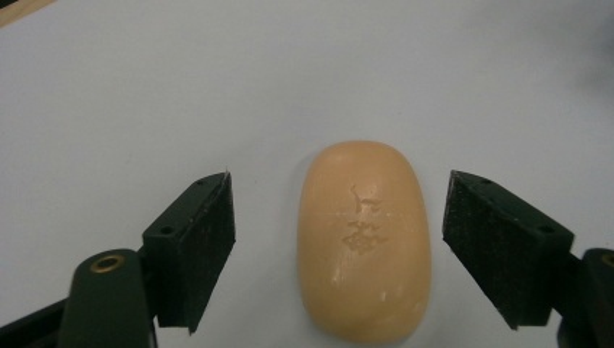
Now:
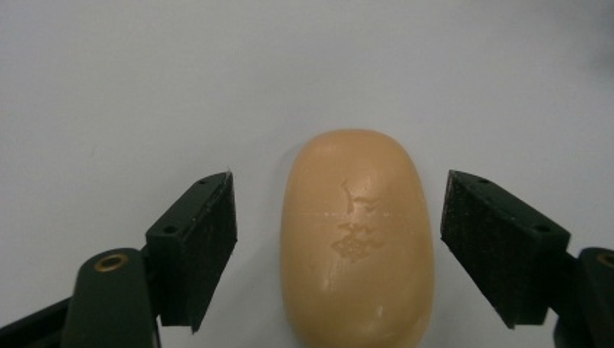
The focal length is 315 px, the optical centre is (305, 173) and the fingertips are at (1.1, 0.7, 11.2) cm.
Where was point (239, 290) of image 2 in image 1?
[260, 280]
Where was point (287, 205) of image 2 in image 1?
[303, 206]
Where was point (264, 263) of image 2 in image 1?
[281, 256]
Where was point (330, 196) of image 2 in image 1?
[341, 198]
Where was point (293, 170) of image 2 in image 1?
[307, 176]
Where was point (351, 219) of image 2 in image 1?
[359, 218]
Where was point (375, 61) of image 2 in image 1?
[381, 78]
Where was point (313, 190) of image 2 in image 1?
[326, 193]
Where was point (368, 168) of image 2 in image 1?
[374, 175]
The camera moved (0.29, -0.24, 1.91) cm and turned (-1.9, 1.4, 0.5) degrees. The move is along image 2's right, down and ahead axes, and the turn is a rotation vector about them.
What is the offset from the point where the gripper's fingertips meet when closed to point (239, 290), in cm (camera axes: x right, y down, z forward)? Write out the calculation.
In image 1: (260, 280)
Lens distortion: small
Without the rotation = (260, 280) rotated by (1.9, -1.4, -0.5) degrees = (254, 269)
Parallax in y = 269 - 290 = -21 px
Pixels from centre = 269 - 173 = 96 px
Depth = (focal length * move down - pixels from centre * move ahead) / parallax = (315 * (-0.24) - 96 * 1.91) / (-21) = (-75.6 - 183.36) / (-21) = -258.96 / (-21) = 12.3 cm
Right of the camera = (x - centre x) * depth / focal length = (239 - 305) * 12.3 / 315 = -2.6 cm
Down from the camera = (y - centre y) * depth / focal length = (290 - 173) * 12.3 / 315 = 4.6 cm
Offset = (right, down, depth) - fingertips = (-2.6, 4.6, 12.3) - (1.1, 0.7, 11.2) = (-3.7, 3.9, 1.1) cm
Would the fingertips close on that exact spot? no
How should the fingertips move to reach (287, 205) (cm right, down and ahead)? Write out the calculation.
In image 1: (303, 206)
Lens distortion: small
Without the rotation = (303, 206) rotated by (1.9, -1.4, -0.5) degrees = (296, 196)
Parallax in x = 296 - 287 = 9 px, too small to triangulate
Depth by eye: about 12.6 cm
Right of the camera = (x - centre x) * depth / focal length = (287 - 305) * 12.6 / 315 = -0.7 cm
Down from the camera = (y - centre y) * depth / focal length = (205 - 173) * 12.6 / 315 = 1.3 cm
Offset = (right, down, depth) - fingertips = (-0.7, 1.3, 12.6) - (1.1, 0.7, 11.2) = (-1.8, 0.6, 1.4) cm
Would the fingertips close on that exact spot? maybe
